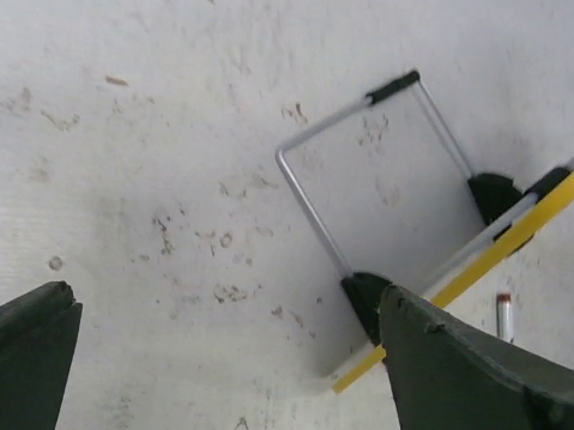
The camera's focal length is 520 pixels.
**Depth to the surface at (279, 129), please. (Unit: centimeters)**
Roughly 35.0 centimeters.

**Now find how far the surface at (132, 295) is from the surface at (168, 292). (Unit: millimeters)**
Roughly 21 millimeters.

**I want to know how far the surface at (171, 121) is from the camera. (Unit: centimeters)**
Roughly 30.9 centimeters.

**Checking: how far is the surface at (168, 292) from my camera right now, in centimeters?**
Roughly 28.7 centimeters.

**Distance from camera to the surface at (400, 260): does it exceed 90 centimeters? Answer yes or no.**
No.

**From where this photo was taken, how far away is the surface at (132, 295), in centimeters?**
Roughly 27.6 centimeters.

